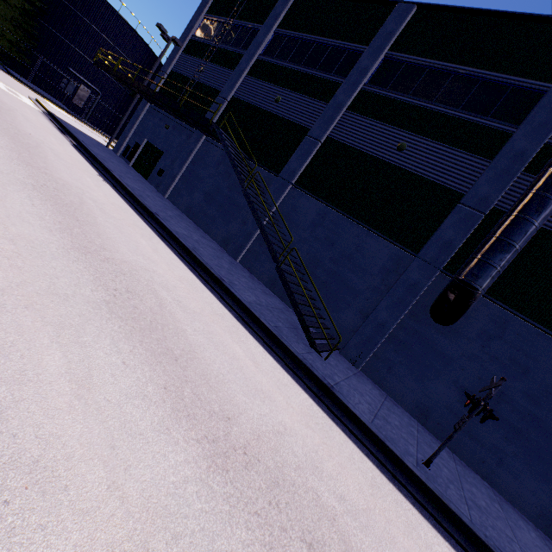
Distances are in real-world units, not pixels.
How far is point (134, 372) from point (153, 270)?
158 inches

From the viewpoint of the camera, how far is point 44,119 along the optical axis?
16922mm

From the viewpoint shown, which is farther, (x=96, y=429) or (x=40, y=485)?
(x=96, y=429)

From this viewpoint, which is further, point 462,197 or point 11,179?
point 462,197

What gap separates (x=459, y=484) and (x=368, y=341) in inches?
191

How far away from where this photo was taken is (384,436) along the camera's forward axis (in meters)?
6.65

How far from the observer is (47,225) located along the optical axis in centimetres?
583

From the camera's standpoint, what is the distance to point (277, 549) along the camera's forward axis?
2.93 m

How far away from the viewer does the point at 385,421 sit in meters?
7.73

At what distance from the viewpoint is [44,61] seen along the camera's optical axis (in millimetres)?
30297

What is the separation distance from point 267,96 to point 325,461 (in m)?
18.1

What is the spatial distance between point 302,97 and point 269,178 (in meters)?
4.79

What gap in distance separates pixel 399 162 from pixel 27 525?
14064 mm

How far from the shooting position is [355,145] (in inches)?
517

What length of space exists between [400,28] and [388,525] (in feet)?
60.7

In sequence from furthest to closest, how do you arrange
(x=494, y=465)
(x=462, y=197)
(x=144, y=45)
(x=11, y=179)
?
(x=144, y=45) > (x=462, y=197) > (x=494, y=465) > (x=11, y=179)

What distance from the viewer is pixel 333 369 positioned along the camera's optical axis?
8.88m

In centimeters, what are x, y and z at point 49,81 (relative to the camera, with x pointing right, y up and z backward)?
(-2406, 2067, -2933)

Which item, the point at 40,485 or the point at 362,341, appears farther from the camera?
the point at 362,341

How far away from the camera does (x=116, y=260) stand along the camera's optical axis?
6.42 m

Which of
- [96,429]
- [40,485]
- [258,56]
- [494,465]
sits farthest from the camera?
[258,56]

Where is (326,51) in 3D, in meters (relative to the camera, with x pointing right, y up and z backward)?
(2.78, 12.38, -15.21)

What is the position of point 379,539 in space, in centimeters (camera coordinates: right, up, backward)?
(150, -383, -401)
